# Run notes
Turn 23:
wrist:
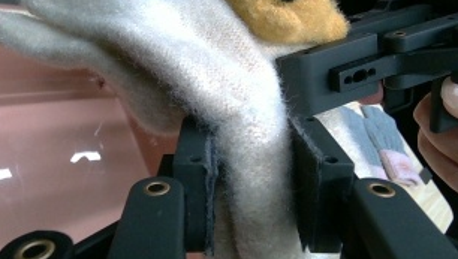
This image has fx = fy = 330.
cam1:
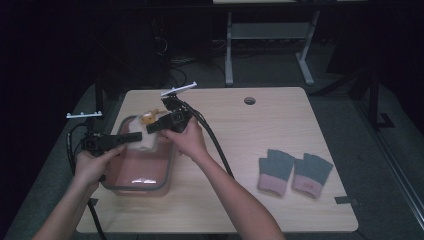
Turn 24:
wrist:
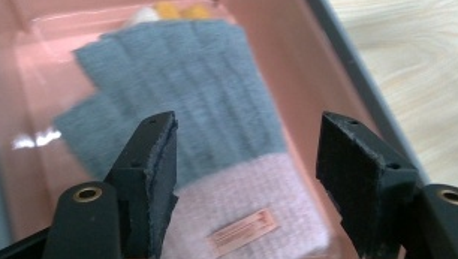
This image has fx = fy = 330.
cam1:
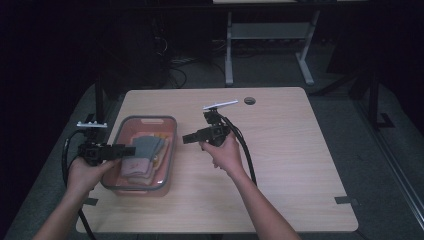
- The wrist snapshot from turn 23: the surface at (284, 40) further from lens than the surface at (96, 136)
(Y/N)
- N
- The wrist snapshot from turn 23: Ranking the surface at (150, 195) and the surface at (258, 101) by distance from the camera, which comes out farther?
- The more distant is the surface at (258, 101).
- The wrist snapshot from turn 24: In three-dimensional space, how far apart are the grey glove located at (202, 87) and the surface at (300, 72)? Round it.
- The distance is about 9 cm.
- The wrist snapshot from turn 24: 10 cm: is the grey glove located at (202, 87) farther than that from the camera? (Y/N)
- Y
